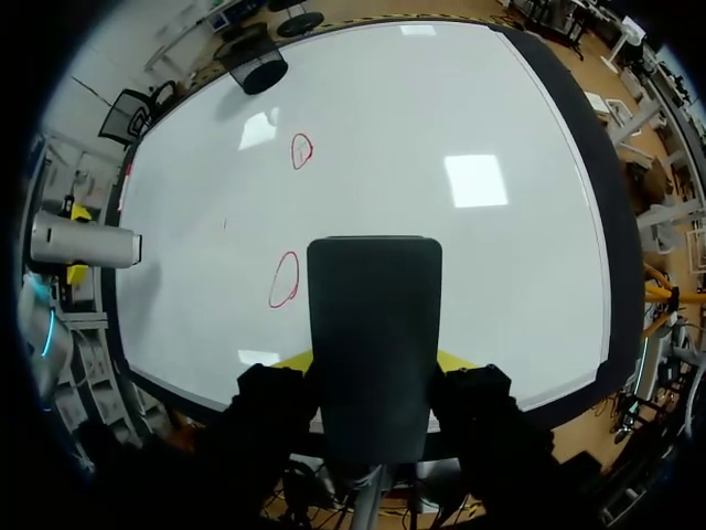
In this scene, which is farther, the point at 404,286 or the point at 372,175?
the point at 372,175

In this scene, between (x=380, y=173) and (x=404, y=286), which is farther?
(x=380, y=173)

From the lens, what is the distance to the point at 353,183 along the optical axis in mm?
216

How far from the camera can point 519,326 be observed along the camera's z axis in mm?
183

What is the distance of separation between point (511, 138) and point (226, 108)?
41.2cm

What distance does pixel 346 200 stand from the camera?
0.706 ft

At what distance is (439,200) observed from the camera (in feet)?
0.663

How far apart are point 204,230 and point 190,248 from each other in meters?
0.038

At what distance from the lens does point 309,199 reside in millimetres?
221

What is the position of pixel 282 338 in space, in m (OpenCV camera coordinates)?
(-0.087, 0.073, 0.216)

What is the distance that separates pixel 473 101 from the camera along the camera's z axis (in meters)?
0.203

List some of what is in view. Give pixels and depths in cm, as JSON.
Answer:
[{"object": "eraser", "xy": [373, 331], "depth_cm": 7.9}]

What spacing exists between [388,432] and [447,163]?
0.726 ft

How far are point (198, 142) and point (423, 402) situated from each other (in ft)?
1.432

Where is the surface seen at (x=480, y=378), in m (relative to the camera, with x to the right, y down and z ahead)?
(0.041, 0.041, 0.071)

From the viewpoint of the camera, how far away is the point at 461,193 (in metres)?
0.199

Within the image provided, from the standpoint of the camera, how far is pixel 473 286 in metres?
0.193

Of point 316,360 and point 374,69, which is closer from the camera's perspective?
point 316,360
